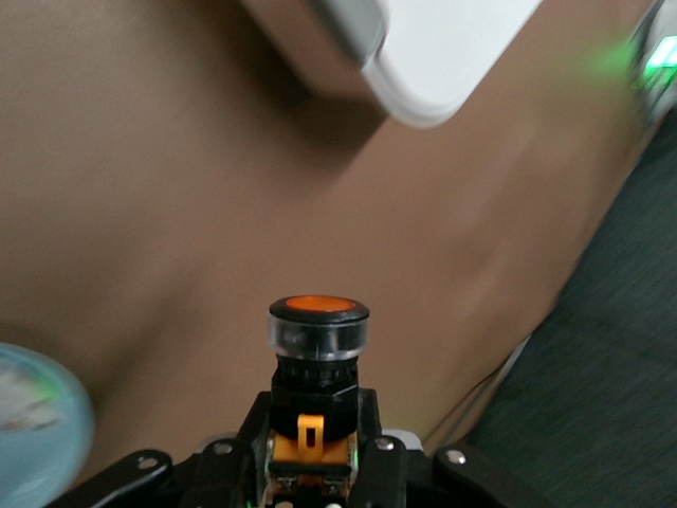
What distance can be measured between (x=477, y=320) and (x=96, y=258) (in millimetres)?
551

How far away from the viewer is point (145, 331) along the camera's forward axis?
0.369 meters

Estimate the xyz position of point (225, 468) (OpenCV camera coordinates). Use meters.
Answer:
(-0.030, 0.055, 0.106)

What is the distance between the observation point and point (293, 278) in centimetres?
44.6

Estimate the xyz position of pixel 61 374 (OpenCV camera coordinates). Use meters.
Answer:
(-0.230, 0.095, 0.334)

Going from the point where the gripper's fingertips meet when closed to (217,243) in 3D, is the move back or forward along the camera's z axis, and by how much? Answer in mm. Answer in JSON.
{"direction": "forward", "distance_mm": 223}

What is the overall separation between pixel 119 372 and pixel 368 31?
0.343 m

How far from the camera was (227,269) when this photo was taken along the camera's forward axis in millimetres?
400

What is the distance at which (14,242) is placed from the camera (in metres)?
0.298

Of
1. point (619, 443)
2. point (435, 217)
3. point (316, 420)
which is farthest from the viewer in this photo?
point (619, 443)

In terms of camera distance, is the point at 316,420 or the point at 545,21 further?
the point at 545,21

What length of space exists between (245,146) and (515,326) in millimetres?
596

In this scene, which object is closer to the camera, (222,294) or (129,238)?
(129,238)

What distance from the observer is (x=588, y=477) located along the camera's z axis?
649mm

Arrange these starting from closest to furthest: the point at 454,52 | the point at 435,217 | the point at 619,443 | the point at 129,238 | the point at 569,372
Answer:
1. the point at 454,52
2. the point at 129,238
3. the point at 435,217
4. the point at 619,443
5. the point at 569,372

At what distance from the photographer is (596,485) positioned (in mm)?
639

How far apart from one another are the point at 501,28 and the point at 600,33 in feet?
1.634

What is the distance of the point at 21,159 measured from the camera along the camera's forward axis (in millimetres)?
289

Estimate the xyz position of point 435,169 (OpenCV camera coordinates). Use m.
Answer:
(0.120, -0.114, 0.528)

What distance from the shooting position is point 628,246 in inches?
32.38

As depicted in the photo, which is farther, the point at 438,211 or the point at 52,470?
the point at 438,211

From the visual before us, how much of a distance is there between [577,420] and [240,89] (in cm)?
73.9

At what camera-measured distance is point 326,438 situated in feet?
0.415

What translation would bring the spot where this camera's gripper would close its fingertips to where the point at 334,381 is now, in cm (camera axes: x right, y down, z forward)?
(0.8, -2.3, -3.4)

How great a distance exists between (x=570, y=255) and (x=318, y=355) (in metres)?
0.825

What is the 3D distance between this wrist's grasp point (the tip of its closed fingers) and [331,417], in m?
0.041

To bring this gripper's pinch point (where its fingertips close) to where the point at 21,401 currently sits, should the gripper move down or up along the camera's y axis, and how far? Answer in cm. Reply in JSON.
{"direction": "down", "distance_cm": 4.2}
